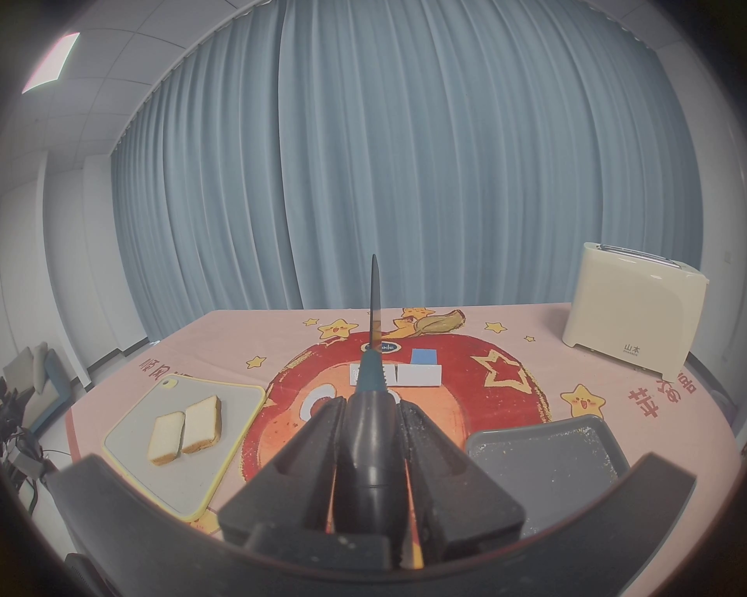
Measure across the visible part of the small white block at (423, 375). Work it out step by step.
Real size ≈ 5.4 cm
Opposite edges: (396, 374), (441, 376)
Size in the image = √((441 - 396)² + (376 - 374)²) = 45 px
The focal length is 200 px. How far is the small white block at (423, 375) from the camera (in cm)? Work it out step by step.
Depth = focal length · real size / size in the image = 200 · 5.4 / 45 = 24.0 cm
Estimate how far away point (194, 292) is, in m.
1.300
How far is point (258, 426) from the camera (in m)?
0.192
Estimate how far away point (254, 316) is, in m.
0.510
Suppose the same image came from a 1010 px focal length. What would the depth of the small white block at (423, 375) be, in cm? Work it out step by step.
Depth = focal length · real size / size in the image = 1010 · 5.4 / 45 = 121.2 cm
